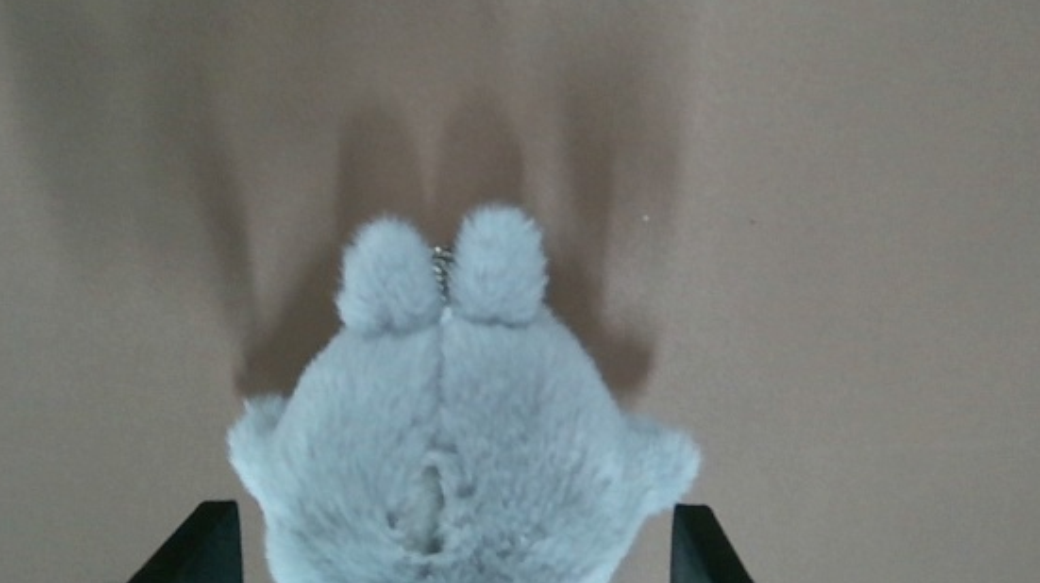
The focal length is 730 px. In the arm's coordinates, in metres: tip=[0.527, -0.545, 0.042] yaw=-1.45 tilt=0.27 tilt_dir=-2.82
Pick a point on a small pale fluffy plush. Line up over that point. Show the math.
Small pale fluffy plush: pixel (452, 480)
Where the gripper would land: (456, 546)
Gap right in the picture: about 0.000 m
Gap up in the picture: about 0.027 m
Picture right, in the arm's axes = (cos(yaw), sin(yaw)) = (cos(-1.45), sin(-1.45)) = (0.121, -0.993)
Picture up, in the arm's axes = (-sin(yaw), cos(yaw)) = (0.993, 0.121)
Move = gap right * picture right + gap up * picture up = 0.000 * (0.121, -0.993) + 0.027 * (0.993, 0.121) = (0.027, 0.003) m
New position = tip + move = (0.527, -0.545) + (0.027, 0.003) = (0.554, -0.542) m
Distance to move = sqrt(0.027^2 + 0.003^2) = 0.027 m
Lined up before the move (within 0.02 m)? 0.027 >= 0.02, so no
